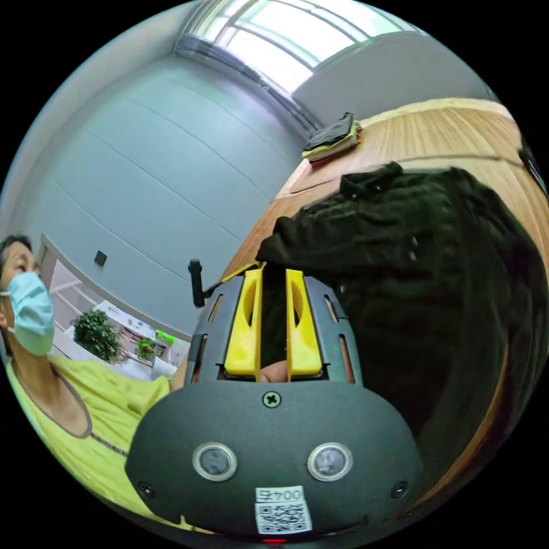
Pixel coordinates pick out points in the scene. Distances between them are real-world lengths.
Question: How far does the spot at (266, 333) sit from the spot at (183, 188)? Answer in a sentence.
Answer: Between the spot at (183, 188) and the spot at (266, 333), the distance is 45.5 in.

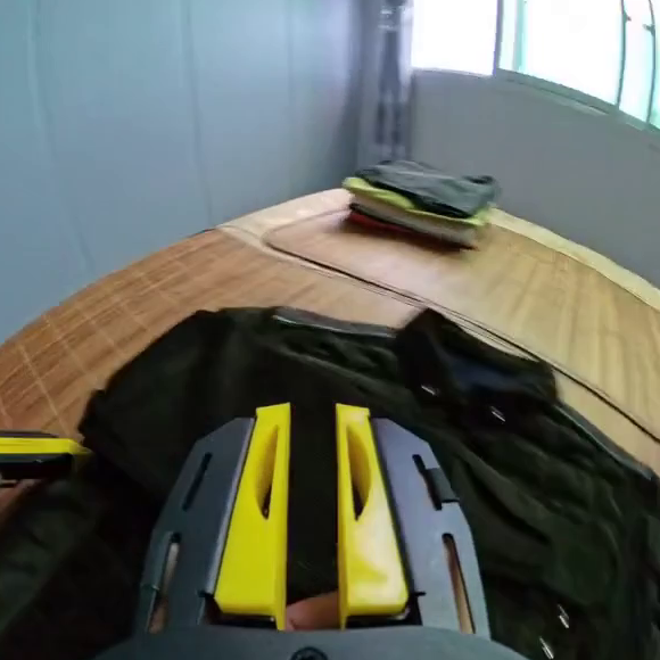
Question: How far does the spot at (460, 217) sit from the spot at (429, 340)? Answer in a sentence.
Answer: Between the spot at (429, 340) and the spot at (460, 217), the distance is 15.9 in.

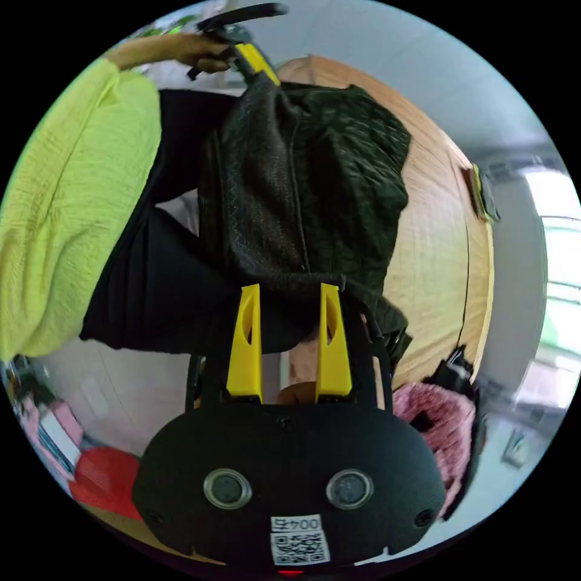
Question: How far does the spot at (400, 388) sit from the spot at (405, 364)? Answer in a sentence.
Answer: Between the spot at (405, 364) and the spot at (400, 388), the distance is 2.9 in.

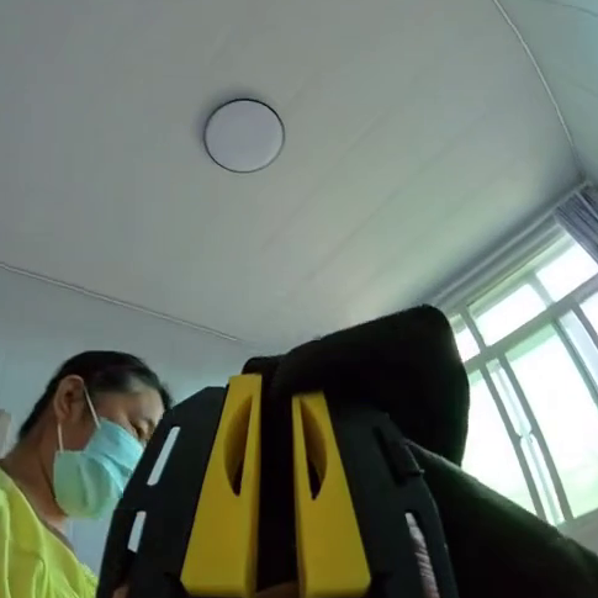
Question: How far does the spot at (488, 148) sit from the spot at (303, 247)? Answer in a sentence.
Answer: Between the spot at (303, 247) and the spot at (488, 148), the distance is 51.1 in.

